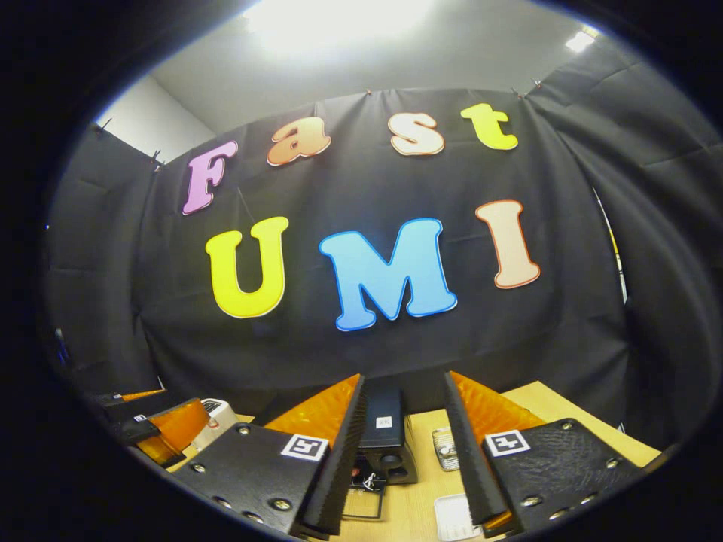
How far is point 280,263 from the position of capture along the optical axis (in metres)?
0.672

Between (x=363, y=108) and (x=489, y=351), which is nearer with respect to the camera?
(x=489, y=351)

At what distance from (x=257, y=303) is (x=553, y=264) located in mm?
918

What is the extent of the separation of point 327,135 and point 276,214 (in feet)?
1.149

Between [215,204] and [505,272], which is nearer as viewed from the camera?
[505,272]

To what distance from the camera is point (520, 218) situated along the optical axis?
0.607 m

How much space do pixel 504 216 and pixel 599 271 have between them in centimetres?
39.2

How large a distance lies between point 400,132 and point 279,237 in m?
0.544

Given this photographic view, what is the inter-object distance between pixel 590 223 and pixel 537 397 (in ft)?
2.127

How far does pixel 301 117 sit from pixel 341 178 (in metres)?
0.400

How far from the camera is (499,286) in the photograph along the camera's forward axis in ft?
1.973

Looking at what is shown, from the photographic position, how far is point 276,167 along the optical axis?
71.3 cm

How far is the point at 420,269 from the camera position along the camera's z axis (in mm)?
636

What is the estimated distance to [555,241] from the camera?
1.877ft

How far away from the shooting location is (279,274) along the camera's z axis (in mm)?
669

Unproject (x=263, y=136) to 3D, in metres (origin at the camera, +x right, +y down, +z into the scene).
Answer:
(-0.397, -0.573, 0.737)

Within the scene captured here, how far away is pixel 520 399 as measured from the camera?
48.6 cm

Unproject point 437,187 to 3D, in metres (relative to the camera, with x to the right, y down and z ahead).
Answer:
(0.217, -0.284, 0.648)

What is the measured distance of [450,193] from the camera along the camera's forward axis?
25.26 inches

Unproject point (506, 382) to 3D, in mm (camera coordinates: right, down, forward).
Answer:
(430, 394, 568)
